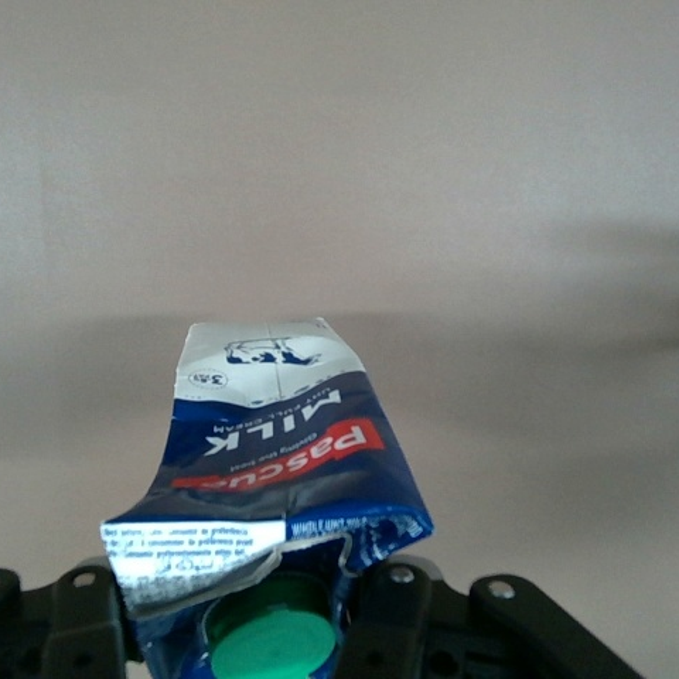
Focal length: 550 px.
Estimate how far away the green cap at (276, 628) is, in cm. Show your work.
Real size ≈ 2.4 cm
Endpoints: (208, 640), (328, 619)
Apparent size = sqrt((328 - 208)^2 + (640 - 619)^2) = 122 px
Distance from the camera = focal length * real size / apparent size = 550 * 2.4 / 122 = 10.8 cm
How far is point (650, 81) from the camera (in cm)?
45.0
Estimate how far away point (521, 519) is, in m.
0.519
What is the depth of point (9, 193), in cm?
42.3
